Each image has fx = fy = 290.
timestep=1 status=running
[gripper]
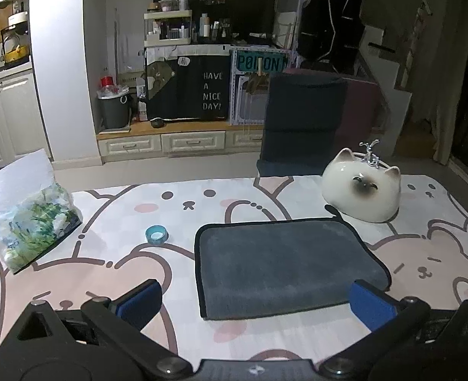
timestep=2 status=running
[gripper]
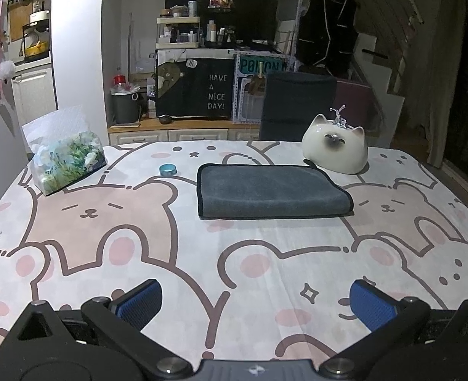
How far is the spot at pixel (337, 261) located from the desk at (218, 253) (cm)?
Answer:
19.4
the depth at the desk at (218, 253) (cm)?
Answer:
43.8
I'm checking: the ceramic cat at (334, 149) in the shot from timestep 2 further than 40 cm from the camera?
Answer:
Yes
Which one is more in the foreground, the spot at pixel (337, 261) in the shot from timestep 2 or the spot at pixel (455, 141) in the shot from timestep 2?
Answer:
spot at pixel (337, 261) in the shot from timestep 2
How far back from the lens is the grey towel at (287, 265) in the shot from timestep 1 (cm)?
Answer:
43.4
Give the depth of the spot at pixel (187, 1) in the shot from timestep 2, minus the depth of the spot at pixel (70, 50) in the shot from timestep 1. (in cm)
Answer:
46.3
